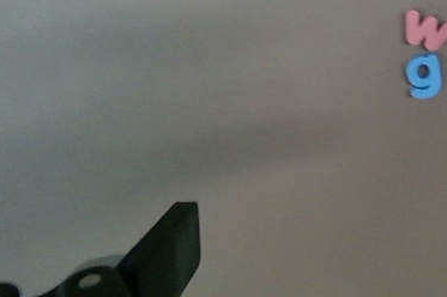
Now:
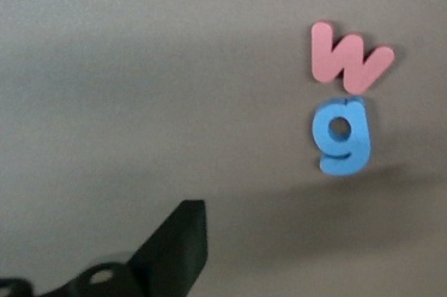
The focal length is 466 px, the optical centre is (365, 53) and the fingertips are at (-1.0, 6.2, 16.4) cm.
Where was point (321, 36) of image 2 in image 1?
[412, 18]
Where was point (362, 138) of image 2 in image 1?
[436, 76]
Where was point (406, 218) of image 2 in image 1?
out of view
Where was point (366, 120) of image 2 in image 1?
[438, 65]
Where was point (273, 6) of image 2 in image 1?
[381, 1]
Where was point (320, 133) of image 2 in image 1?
[411, 74]
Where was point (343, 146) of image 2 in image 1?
[425, 81]
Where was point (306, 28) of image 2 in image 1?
[401, 12]
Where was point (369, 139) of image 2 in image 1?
[441, 76]
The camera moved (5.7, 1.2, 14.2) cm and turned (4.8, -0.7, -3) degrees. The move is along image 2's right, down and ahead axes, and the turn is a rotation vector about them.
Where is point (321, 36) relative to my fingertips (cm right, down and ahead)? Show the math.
Same point in image 1: (412, 18)
Lens distortion: small
Corrected for the turn = (412, 18) rotated by (-4.8, 0.7, 3) degrees = (418, 60)
Parallax in x = 418 − 321 = 97 px
Pixels from centre = 418 − 365 = 53 px
Depth = (focal length × move right − pixels from centre × move ahead) / parallax = (466 × 5.7 − 53 × 14.2) / 97 = (2656.2 − 752.6) / 97 = 1903.6 / 97 = 19.6 cm
Right of the camera = (x − centre x) × depth / focal length = (321 − 365) × 19.6 / 466 = -1.9 cm
Down from the camera = (y − centre y) × depth / focal length = (36 − 53) × 19.6 / 466 = -0.7 cm
From the fingertips = (right, down, depth) − fingertips = (-1.9, -0.7, 19.6) − (-1.0, 6.2, 16.4) = (-0.9, -6.9, 3.2) cm
If I closed now, would that point be between the fingertips? no
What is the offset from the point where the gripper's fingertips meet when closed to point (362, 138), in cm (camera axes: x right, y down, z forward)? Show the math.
Same point in image 1: (436, 76)
Lens distortion: small
Corrected for the turn = (436, 76) rotated by (-4.8, 0.7, 3) degrees = (440, 119)
Parallax in x = 440 − 362 = 78 px
Pixels from centre = 440 − 365 = 75 px
Depth = (focal length × move right − pixels from centre × move ahead) / parallax = (466 × 5.7 − 75 × 14.2) / 78 = (2656.2 − 1065) / 78 = 1591.2 / 78 = 20.4 cm
Right of the camera = (x − centre x) × depth / focal length = (362 − 365) × 20.4 / 466 = -0.1 cm
Down from the camera = (y − centre y) × depth / focal length = (138 − 53) × 20.4 / 466 = 3.7 cm
From the fingertips = (right, down, depth) − fingertips = (-0.1, 3.7, 20.4) − (-1.0, 6.2, 16.4) = (0.9, -2.5, 4.0) cm
If I closed now, would that point be between the fingertips? no
